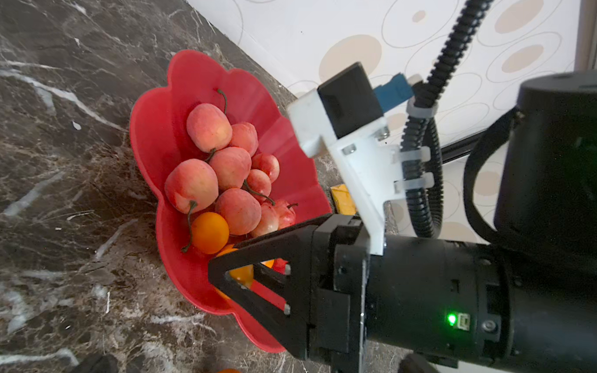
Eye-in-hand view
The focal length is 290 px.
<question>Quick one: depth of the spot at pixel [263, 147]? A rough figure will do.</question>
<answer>36 cm</answer>
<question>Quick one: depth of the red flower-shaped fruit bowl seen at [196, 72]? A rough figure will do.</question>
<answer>26 cm</answer>
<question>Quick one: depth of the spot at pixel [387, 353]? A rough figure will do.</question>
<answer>50 cm</answer>
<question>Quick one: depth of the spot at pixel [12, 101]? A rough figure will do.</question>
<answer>16 cm</answer>
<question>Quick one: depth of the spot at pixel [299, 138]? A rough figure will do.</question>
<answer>17 cm</answer>
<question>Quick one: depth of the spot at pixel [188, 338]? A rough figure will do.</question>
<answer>21 cm</answer>
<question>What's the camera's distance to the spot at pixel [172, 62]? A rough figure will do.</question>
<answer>23 cm</answer>
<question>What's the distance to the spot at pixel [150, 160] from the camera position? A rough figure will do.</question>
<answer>20 cm</answer>
